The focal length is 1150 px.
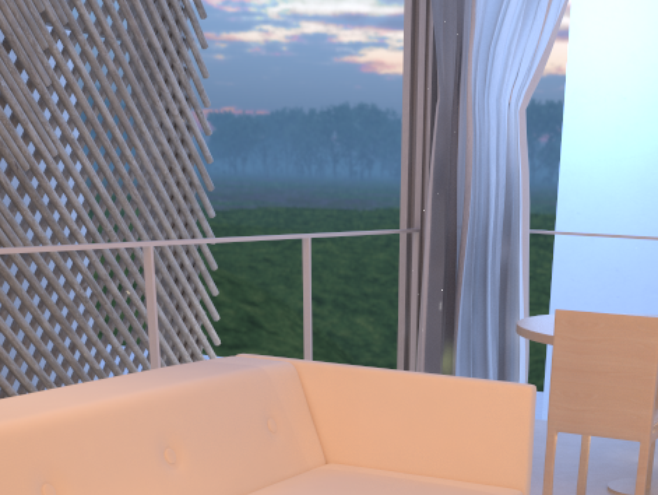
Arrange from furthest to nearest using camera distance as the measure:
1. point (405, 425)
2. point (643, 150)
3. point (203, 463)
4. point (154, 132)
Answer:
point (643, 150) > point (154, 132) > point (405, 425) > point (203, 463)

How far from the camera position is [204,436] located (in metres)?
1.57

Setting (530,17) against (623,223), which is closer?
(530,17)

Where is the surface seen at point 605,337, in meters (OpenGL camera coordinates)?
(0.47, -0.14, -2.05)

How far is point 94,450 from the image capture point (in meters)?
1.39

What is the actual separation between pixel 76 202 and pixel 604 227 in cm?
552

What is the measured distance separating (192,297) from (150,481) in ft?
13.5

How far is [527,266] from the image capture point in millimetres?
3153

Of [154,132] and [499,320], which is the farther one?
[154,132]

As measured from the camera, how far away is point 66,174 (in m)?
4.84

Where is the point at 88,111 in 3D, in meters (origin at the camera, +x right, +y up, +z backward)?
(-0.88, 0.45, -4.88)

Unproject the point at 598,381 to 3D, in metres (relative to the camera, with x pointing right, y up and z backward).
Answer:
(0.47, -0.21, -2.06)

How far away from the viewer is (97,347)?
487 centimetres

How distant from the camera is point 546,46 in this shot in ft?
10.2

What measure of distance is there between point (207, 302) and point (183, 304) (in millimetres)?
226

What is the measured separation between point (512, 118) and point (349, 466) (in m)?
1.57

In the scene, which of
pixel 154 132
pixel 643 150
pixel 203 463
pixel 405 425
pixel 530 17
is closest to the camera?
pixel 203 463

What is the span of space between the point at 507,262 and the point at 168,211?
2553 millimetres

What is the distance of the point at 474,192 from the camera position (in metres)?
3.19

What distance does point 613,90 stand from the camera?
934 cm

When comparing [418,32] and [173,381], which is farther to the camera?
[418,32]

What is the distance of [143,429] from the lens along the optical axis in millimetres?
1473

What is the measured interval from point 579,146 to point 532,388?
804cm
